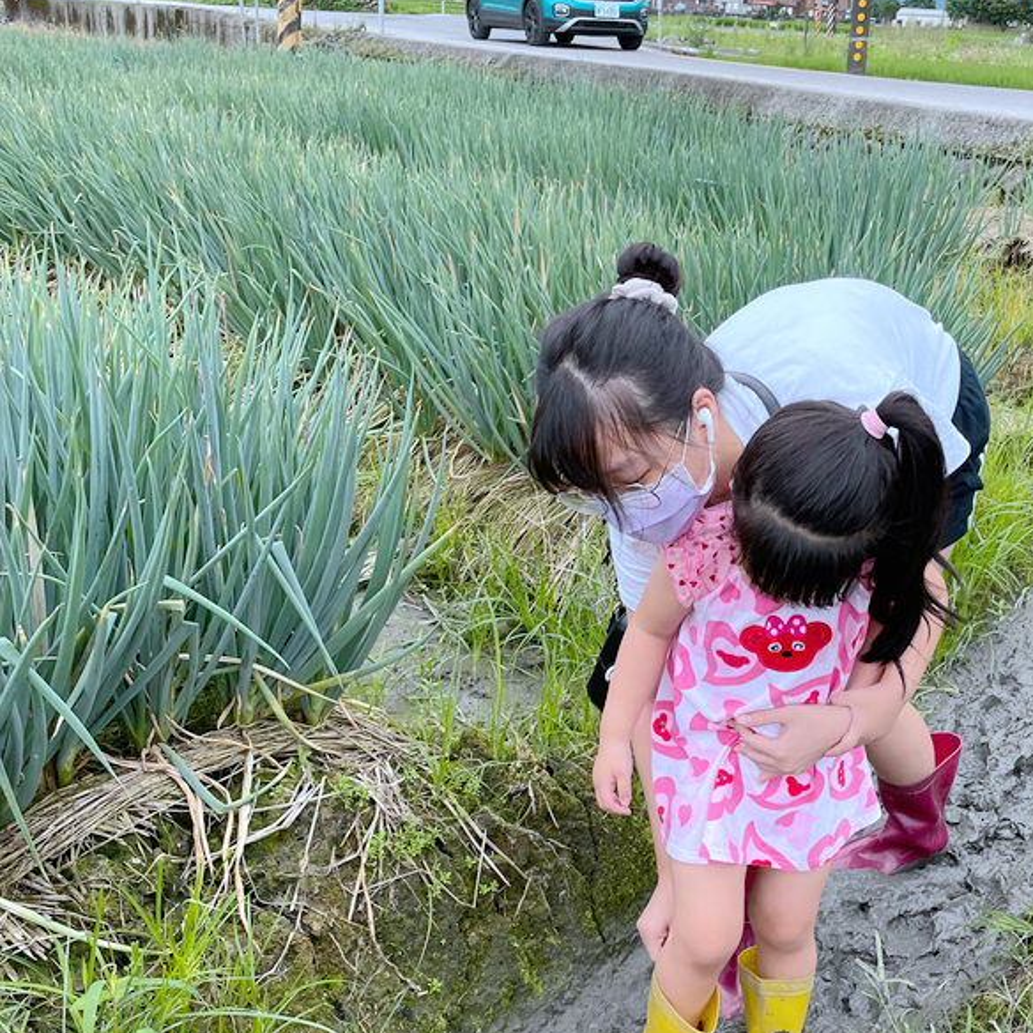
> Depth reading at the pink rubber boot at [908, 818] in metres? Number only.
2.32
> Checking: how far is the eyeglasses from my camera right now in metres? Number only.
1.63
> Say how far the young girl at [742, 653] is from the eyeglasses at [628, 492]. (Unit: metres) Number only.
0.27
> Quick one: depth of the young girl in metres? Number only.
1.80
